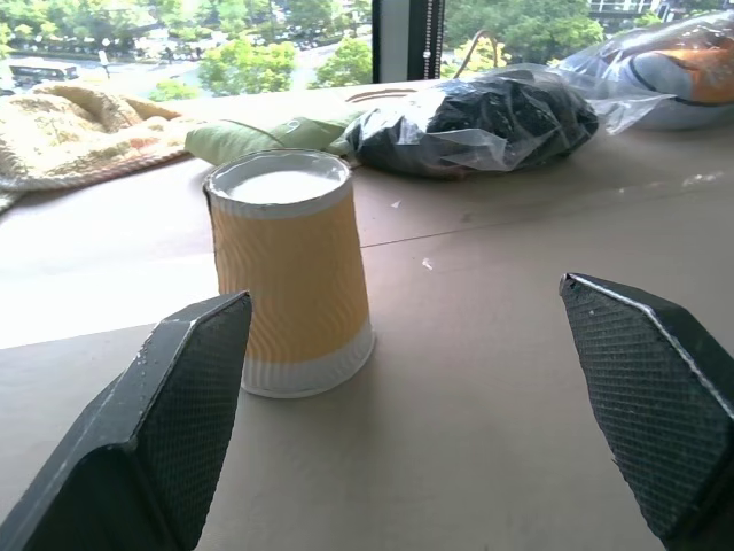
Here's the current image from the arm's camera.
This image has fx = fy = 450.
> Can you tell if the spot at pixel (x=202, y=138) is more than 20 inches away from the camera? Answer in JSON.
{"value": false}
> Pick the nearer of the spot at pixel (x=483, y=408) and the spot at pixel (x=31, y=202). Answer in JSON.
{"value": "spot at pixel (x=483, y=408)"}
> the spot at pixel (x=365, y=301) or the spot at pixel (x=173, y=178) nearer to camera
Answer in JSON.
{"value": "spot at pixel (x=365, y=301)"}
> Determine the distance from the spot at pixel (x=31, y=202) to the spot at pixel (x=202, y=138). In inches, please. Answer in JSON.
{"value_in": 5.2}
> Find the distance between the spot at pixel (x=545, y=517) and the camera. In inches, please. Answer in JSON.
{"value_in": 5.5}
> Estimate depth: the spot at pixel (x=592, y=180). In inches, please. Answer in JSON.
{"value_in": 14.1}
